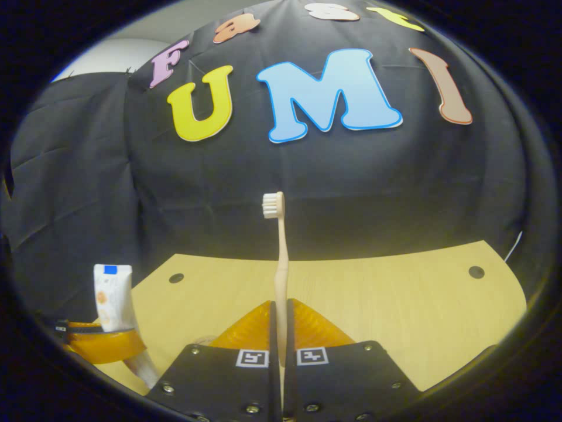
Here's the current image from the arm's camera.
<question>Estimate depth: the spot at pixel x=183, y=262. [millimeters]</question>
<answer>Approx. 570 mm.</answer>
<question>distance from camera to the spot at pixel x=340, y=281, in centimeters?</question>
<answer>Approx. 38.9 cm.</answer>
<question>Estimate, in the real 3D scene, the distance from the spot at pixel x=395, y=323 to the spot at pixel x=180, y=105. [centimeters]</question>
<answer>Approx. 96.4 cm.</answer>
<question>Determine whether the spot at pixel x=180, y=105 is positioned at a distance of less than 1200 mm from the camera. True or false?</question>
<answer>True.</answer>
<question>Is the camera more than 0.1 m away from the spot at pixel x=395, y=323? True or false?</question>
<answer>True.</answer>
